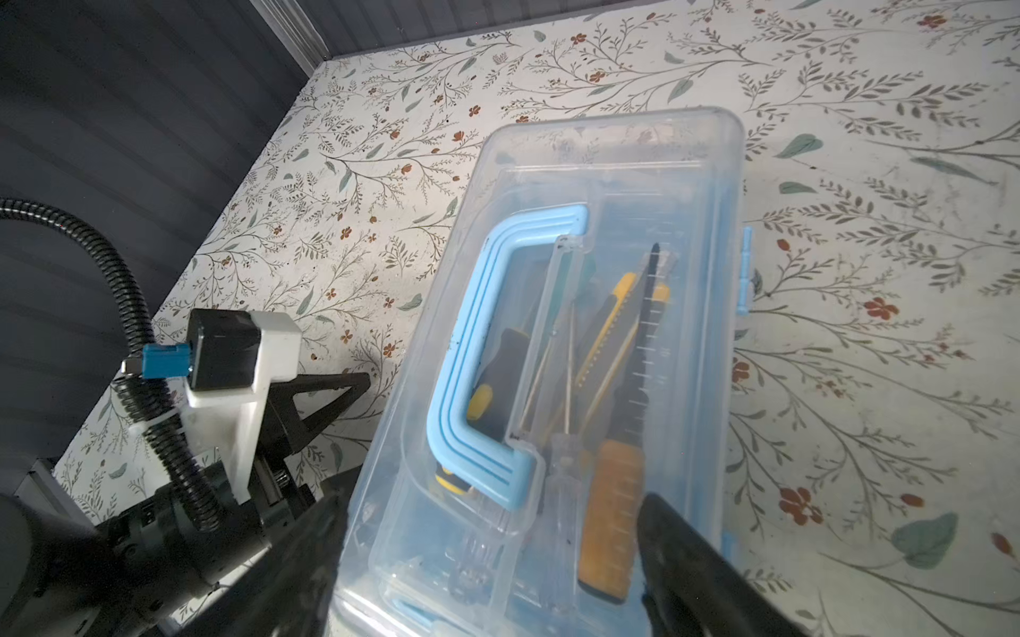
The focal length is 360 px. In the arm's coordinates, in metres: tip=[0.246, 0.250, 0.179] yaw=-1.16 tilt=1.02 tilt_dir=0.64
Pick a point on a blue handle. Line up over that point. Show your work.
Blue handle: at (494, 467)
Spot straight below the gripper: (579, 520)
Gap right in the image ~ -0.015 m
Gap up in the image ~ 0.018 m
Image right, in the arm's axes = (cos(yaw), sin(yaw)) = (cos(-1.16), sin(-1.16)) = (0.399, -0.917)
Image up, in the arm's axes = (-sin(yaw), cos(yaw)) = (0.917, 0.399)
Move = gap right * image right + gap up * image up = -0.015 * (0.399, -0.917) + 0.018 * (0.917, 0.399) = (0.011, 0.021) m
Target = tip + move = (0.246, 0.250) + (0.011, 0.021) = (0.257, 0.271) m
Length of the move = sqrt(0.011**2 + 0.021**2) = 0.024 m
Lined up before moving (within 0.02 m)? 0.024 >= 0.02, so no
